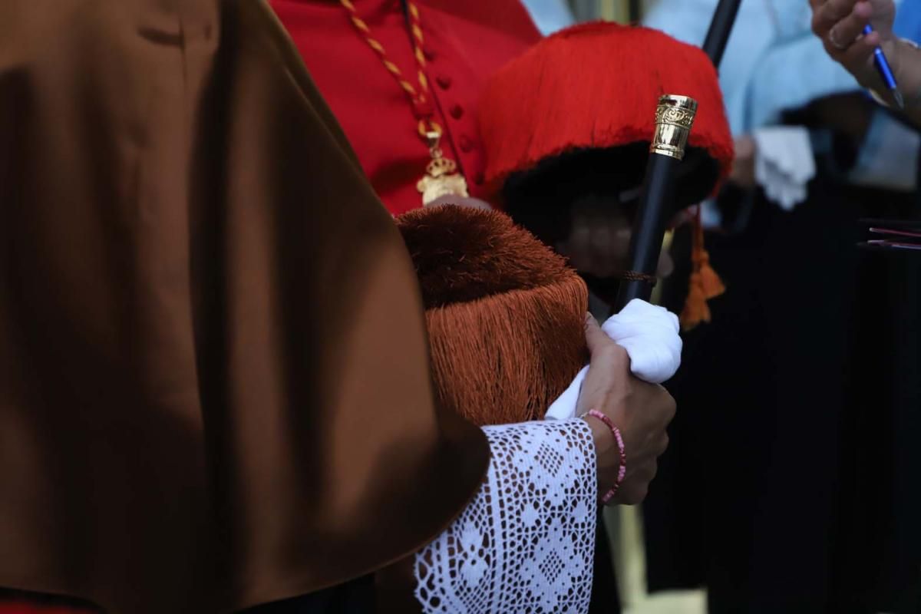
Is the camera closer to the pink beaded bracelet located at (620, 449) than to the orange fringed hat located at (600, 127)?
Options: Yes | No

Yes

For this image, determine the depth of the white glove located at (641, 349).
Options: 51.5 cm | 186.7 cm | 98.1 cm

98.1 cm

What is the distance between the camera and the blue ballpoint pen located at (885, 70)?
Options: 531.5 cm | 127.4 cm | 1085.6 cm | 260.2 cm

127.4 cm

Which is the far one, the gold pectoral ornament located at (440, 175) or the spot at (494, 232)?
Options: the spot at (494, 232) | the gold pectoral ornament located at (440, 175)

the gold pectoral ornament located at (440, 175)

Would you say the spot at (569, 123) sits under 200 cm away from the camera?
Options: Yes | No

Yes

Straight-line distance, the blue ballpoint pen located at (885, 70) to the white glove located at (641, 349)?
Options: 82.5 cm | 49.3 cm | 29.4 cm | 138.2 cm

49.3 cm

Which one is farther, camera-wise: the spot at (406, 92) or the spot at (196, 514)?
Options: the spot at (406, 92) | the spot at (196, 514)

the spot at (406, 92)

